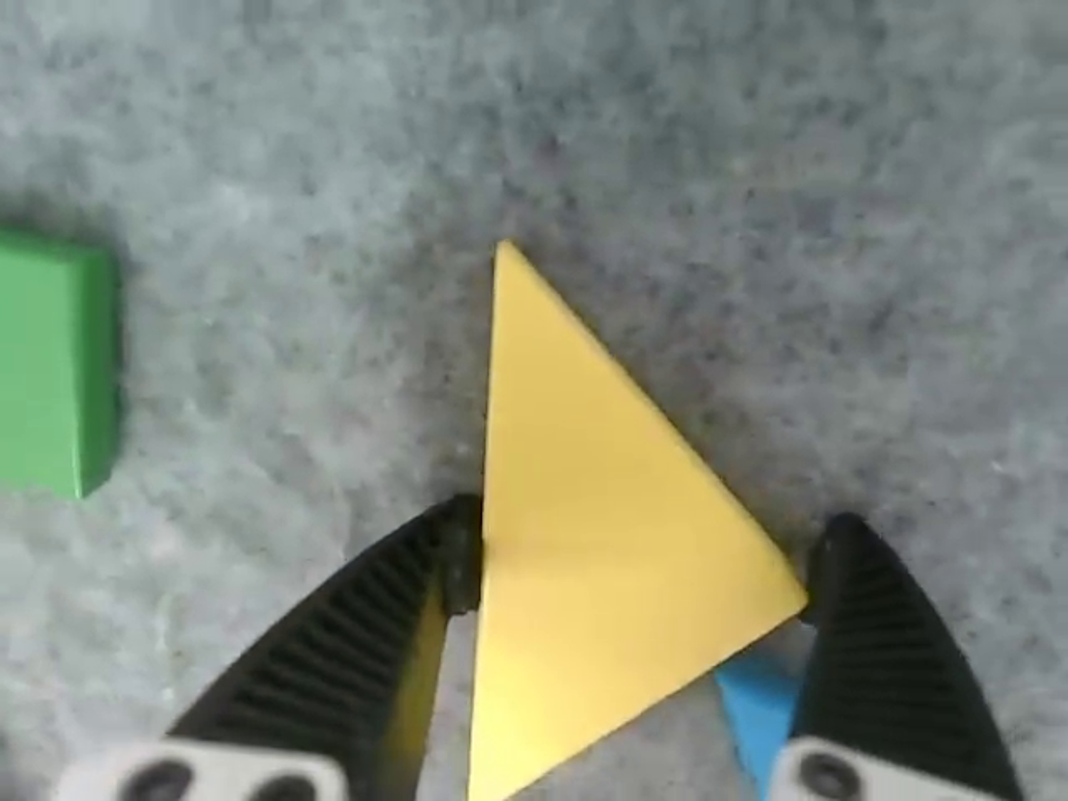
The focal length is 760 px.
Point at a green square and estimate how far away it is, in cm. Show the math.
Location: (49, 366)
Endpoints: (60, 241), (60, 494)
Size in pixels = 494 − 241 = 253 px
Physical size ≈ 3.6 cm
Distance from the camera = focal length × physical size ÷ size in pixels = 760 × 3.6 ÷ 253 = 10.8 cm
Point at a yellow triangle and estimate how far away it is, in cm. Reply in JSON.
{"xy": [584, 568], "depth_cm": 11.3}
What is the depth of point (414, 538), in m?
0.107
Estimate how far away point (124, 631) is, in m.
0.131
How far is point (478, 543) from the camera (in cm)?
11.2
